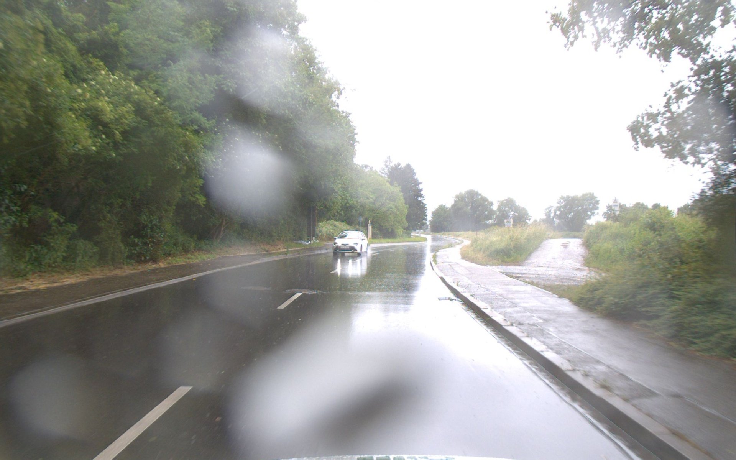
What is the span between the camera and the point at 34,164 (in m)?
17.2

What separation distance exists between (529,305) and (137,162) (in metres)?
13.3

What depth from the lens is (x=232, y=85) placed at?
26.4 meters

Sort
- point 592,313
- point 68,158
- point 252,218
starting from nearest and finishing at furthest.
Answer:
point 592,313
point 68,158
point 252,218

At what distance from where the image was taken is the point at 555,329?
9.10m

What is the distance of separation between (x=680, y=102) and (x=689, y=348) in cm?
663

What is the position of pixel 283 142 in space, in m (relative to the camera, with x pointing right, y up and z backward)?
(-4.81, 4.26, -33.08)

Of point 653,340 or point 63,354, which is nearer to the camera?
point 653,340

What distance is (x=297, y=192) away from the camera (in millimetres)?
40200

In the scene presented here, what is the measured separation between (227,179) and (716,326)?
75.4ft

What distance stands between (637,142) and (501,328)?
5091 mm

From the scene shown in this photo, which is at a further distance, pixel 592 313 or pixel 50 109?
pixel 50 109

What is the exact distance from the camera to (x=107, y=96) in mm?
18552

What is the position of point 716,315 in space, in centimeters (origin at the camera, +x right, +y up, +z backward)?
(399, -99, -721)

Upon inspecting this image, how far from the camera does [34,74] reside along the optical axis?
10824mm

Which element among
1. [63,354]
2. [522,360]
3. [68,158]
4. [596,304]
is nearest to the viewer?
[522,360]

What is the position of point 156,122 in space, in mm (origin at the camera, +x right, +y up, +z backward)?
(-6444, 2928, -18350)

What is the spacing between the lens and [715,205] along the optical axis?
949cm

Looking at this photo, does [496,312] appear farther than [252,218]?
No

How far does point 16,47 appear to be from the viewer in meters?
9.19

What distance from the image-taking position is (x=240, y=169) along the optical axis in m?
27.2

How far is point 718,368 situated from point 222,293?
2603 centimetres

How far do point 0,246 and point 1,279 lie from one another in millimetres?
872
